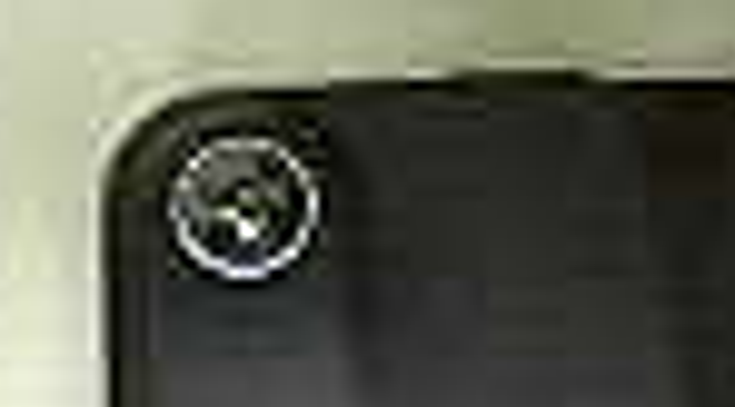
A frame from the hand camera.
Q1. Can you tell if point x=163, y=34 is closer to the camera than point x=273, y=143? Write 1 for yes and 0 for no.
A1. 0

Q2. How far does point x=283, y=223 sit from point x=660, y=263, in inches?
A2. about 7.1 inches

Q3. Depth of point x=660, y=263 from the viewer, in inches?
A3. about 16.3 inches

Q4. How far into the scene is point x=283, y=223, counting from the camera, in inches?
A4. about 14.1 inches

